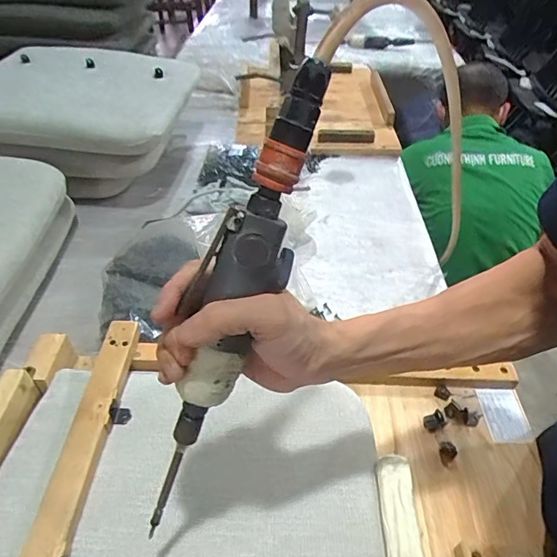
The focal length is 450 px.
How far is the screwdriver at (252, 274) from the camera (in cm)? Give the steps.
Edges: (317, 59), (151, 534)
True size across the line of sight ≈ 32.5 cm
Size in pixels = sqrt((317 - 151)^2 + (534 - 59)^2) = 503 px
Distance from the camera = focal length * true size / size in pixels = 450 * 32.5 / 503 = 29.1 cm
